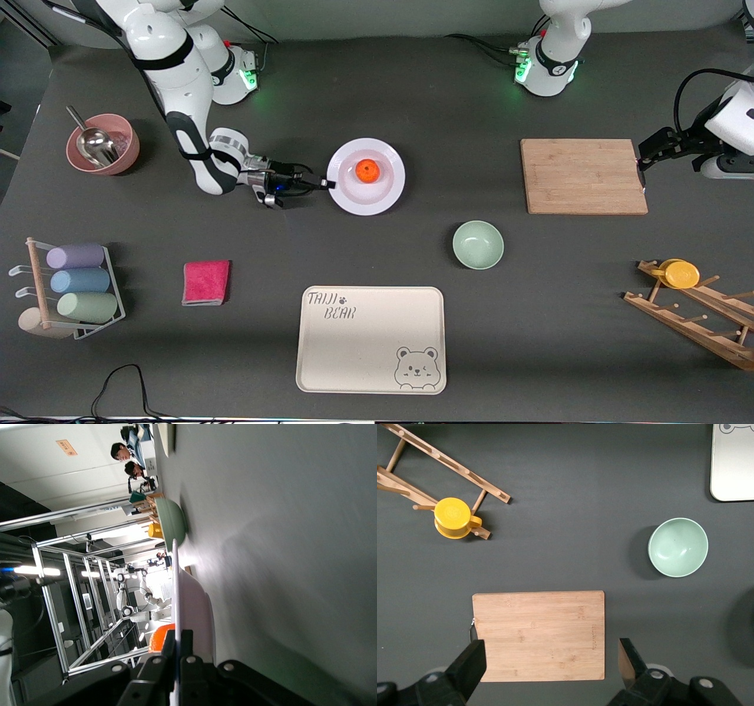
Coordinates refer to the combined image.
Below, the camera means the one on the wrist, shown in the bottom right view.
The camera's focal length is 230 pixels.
jaw tip to the board located at (539, 636) distance: 442 mm
